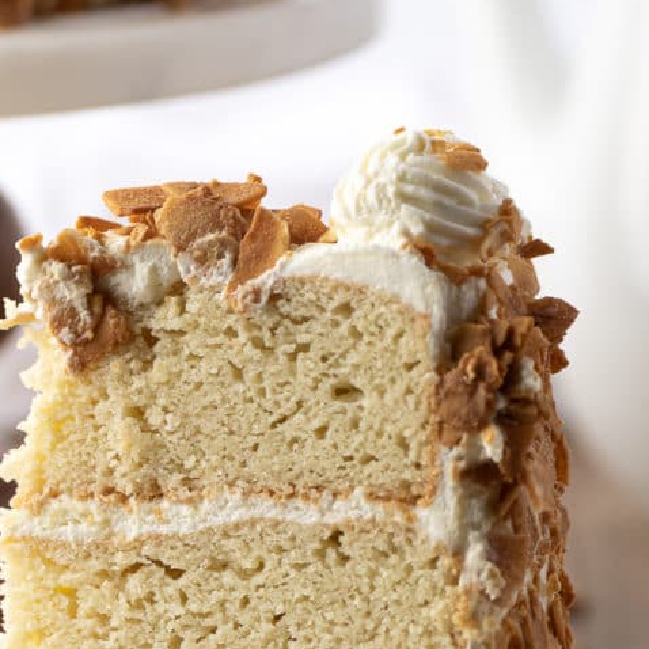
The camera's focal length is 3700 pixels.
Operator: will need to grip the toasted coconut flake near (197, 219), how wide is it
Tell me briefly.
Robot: That'd be about 17 mm.
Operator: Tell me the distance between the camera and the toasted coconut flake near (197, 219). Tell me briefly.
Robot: That's 700 mm.
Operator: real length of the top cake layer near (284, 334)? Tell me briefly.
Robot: 98 mm.
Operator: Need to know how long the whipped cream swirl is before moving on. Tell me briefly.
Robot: Looks like 31 mm.
